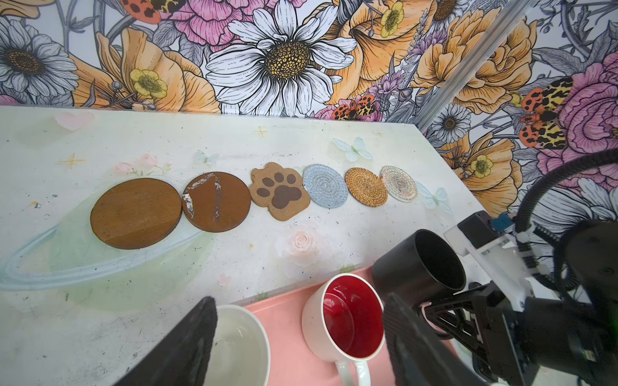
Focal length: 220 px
How far back from the lens is point (100, 32)?
About 0.358 m.
is the camera less than 0.2 m away from point (165, 139)
Return a boolean.
False
Depth to point (334, 224), please.
Roughly 0.424 m.
Find the depth of point (474, 21).
Somewhere near 0.573 m.
Camera-to-point (263, 361) range?
Its depth is about 0.192 m.
Could you estimate how far point (248, 182) is from the camera?
The depth is 0.421 m.
How far is point (77, 37) from me, looking through this camera?
Somewhere near 0.354 m.
